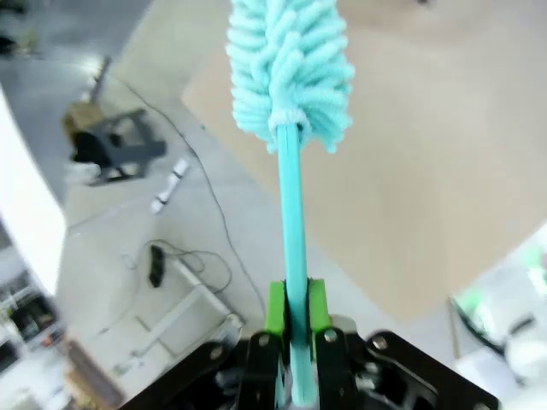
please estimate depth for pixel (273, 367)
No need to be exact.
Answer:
0.09 m
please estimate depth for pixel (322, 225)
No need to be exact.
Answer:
0.52 m
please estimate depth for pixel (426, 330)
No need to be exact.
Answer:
1.47 m
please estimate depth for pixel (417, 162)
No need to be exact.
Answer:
0.43 m
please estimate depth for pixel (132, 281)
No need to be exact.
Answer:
2.22 m
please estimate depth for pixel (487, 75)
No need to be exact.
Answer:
0.34 m
